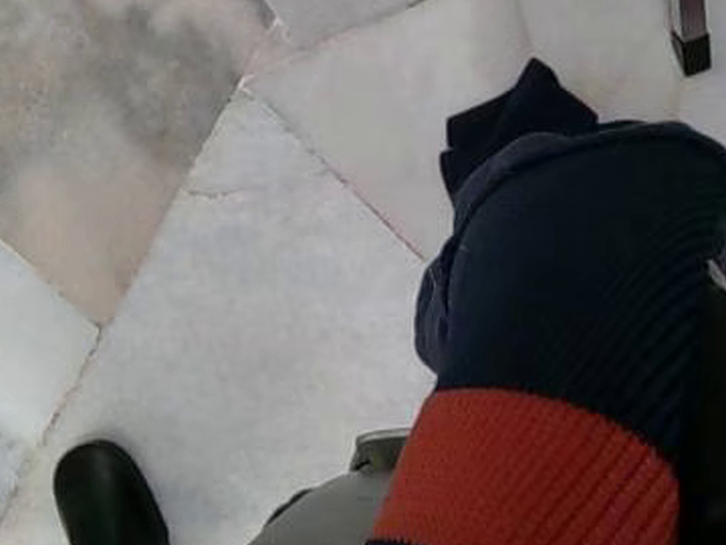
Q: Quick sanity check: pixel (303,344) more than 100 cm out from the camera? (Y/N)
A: N
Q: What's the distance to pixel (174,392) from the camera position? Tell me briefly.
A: Somewhere near 68.9 cm.
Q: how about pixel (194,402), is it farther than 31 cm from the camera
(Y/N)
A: Y
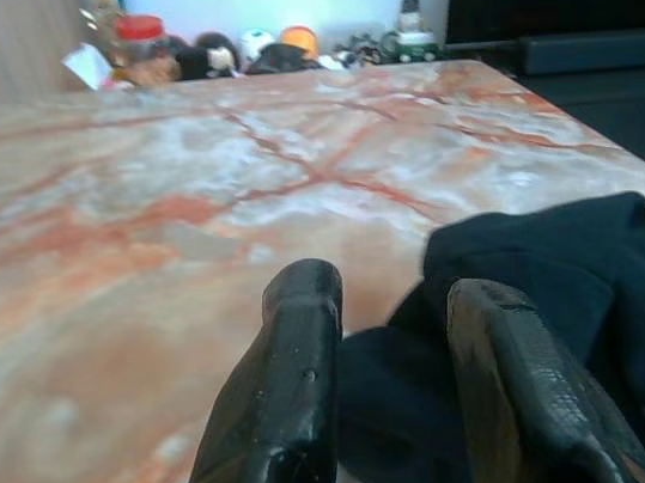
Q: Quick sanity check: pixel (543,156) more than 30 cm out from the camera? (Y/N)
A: Y
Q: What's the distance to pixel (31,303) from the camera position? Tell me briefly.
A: Somewhere near 31.0 cm.
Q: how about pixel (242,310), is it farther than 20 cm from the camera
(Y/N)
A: Y
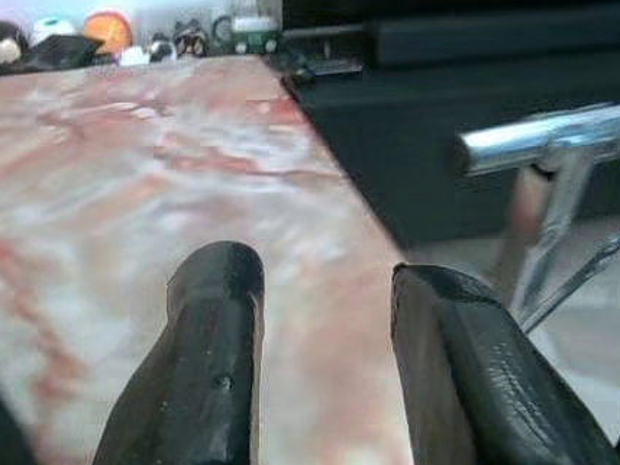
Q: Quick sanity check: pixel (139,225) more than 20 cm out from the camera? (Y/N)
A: Y
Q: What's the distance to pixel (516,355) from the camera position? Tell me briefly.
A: Somewhere near 6.8 cm.
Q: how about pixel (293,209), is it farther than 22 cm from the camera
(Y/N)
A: Y
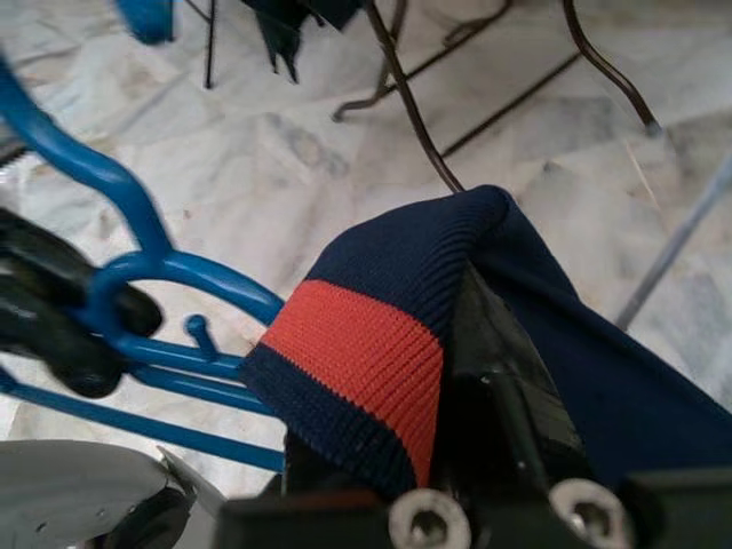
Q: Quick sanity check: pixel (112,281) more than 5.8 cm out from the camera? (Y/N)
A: Y
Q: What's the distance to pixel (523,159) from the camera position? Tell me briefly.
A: Somewhere near 102.3 cm.
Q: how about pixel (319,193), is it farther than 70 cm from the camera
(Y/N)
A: Y
